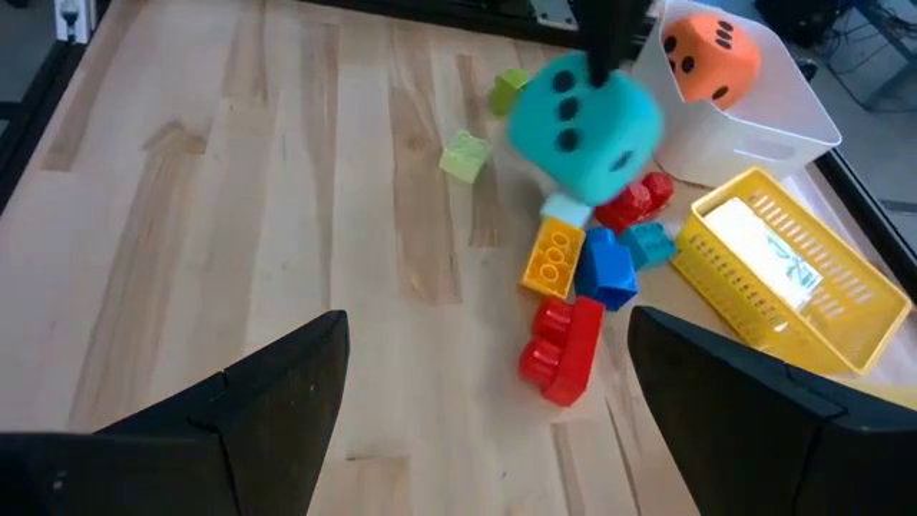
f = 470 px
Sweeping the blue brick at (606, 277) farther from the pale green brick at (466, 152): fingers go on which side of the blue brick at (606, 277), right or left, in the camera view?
left
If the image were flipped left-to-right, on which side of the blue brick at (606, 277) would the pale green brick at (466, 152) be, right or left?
right
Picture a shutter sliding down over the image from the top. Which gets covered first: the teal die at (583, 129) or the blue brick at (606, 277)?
the teal die
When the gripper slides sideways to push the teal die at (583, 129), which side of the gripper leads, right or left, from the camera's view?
right
